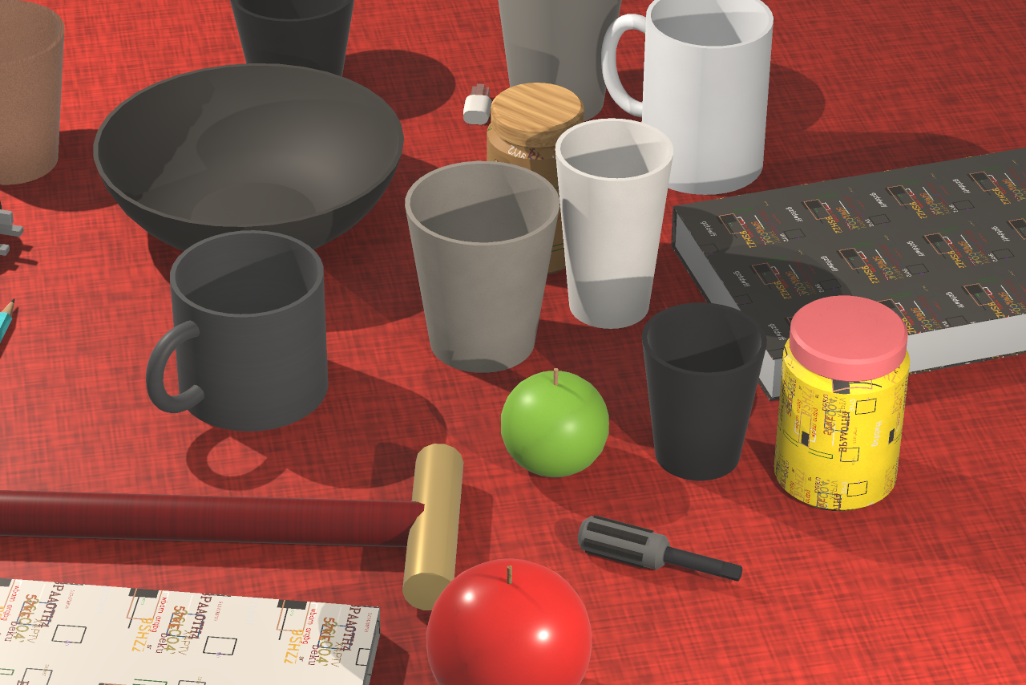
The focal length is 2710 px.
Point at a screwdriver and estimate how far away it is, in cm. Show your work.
Location: (645, 548)
Edges: (579, 530), (741, 574)
Size in the image = sqrt((741 - 579)^2 + (574 - 530)^2) = 168 px
Actual size ≈ 9.1 cm
Depth = focal length * actual size / size in the image = 2710 * 9.1 / 168 = 146.8 cm
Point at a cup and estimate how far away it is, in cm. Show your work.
Location: (611, 216)
Edges: (614, 119), (614, 328)
Size in the image = 328 - 119 = 209 px
Actual size ≈ 12.7 cm
Depth = focal length * actual size / size in the image = 2710 * 12.7 / 209 = 164.7 cm
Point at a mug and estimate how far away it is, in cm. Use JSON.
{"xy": [701, 87], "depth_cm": 172.6}
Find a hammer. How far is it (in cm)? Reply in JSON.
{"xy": [270, 520], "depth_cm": 146.8}
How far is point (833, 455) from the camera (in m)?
1.481
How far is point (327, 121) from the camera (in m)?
1.781
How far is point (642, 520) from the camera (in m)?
1.504
